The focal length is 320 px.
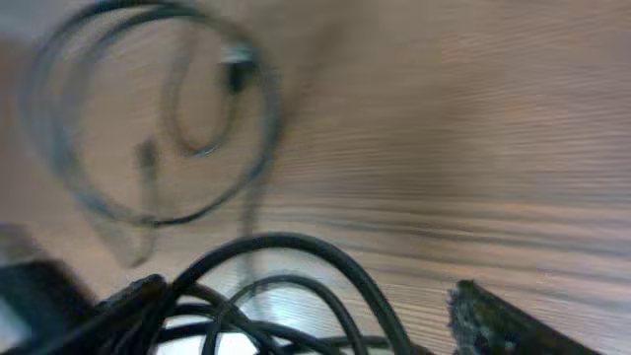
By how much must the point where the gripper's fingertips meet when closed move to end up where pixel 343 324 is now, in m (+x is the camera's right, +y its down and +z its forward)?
(0.017, 0.046, 0.080)

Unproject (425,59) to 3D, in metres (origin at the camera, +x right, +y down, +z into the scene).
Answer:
(0.055, -0.057, 0.156)

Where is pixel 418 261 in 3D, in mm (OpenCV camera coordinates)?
(51, 41, 154)

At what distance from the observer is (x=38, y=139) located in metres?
0.444

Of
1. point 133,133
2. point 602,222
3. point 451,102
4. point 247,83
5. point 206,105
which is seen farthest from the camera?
point 133,133

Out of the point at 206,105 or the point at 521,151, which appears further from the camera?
the point at 206,105

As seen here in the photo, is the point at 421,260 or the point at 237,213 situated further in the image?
the point at 237,213

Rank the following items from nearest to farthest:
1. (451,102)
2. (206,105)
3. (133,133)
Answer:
1. (451,102)
2. (206,105)
3. (133,133)

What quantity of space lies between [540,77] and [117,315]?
0.165m

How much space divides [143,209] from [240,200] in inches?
4.90

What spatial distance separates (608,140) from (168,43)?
30.4cm

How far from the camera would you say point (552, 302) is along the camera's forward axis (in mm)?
125

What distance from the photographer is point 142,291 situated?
8.1cm

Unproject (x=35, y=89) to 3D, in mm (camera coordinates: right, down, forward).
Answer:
(-402, -127, 458)

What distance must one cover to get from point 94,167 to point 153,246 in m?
0.141

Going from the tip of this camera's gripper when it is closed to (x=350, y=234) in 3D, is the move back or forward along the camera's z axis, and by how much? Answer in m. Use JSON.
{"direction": "forward", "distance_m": 0.080}

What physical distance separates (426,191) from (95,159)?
0.351 metres

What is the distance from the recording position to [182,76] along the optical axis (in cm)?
26.4

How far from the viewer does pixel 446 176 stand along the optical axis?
0.149 metres

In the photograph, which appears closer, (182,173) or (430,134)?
(430,134)

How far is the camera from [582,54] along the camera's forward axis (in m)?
0.123

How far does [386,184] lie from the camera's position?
16.4cm

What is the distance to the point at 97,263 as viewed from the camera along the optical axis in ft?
1.105

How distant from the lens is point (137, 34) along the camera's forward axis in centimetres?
30.8

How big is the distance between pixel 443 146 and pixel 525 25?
0.195 ft

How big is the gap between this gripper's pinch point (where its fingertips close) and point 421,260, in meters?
0.079

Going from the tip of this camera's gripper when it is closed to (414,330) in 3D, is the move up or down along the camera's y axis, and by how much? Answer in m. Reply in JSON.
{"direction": "down", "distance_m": 0.040}
